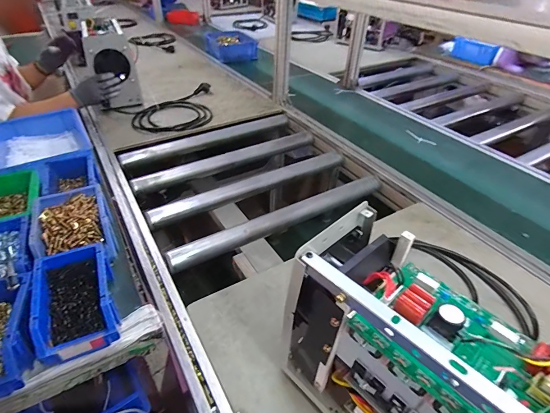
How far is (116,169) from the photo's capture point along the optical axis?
95.1cm

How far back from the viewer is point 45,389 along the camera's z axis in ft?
1.46

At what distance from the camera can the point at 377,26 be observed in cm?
195.7

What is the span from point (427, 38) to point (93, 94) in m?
2.33

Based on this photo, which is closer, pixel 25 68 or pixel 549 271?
pixel 549 271

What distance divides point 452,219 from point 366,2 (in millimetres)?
544

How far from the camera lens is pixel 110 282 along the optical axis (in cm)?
57.6

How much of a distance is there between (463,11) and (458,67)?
1268mm

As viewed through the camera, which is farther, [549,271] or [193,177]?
[193,177]

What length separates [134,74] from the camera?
1.20 metres

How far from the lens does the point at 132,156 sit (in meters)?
1.03

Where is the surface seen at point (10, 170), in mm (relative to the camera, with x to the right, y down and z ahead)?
(-628, -86, 761)

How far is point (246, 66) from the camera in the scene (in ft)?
5.96

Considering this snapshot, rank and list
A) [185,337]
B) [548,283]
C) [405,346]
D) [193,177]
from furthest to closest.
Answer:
[193,177] → [548,283] → [185,337] → [405,346]

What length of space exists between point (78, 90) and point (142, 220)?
75.5 cm

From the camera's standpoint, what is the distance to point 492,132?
1.20 metres

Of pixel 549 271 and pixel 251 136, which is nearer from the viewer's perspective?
pixel 549 271

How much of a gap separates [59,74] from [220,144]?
3.981ft

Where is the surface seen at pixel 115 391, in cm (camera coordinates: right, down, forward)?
(-33.1, 38.2, 67.5)

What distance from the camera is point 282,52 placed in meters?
1.22

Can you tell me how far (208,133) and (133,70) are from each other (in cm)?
36.4

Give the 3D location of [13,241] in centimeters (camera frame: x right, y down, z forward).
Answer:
(-47.8, 6.4, 58.7)

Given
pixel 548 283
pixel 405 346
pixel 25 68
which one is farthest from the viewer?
pixel 25 68
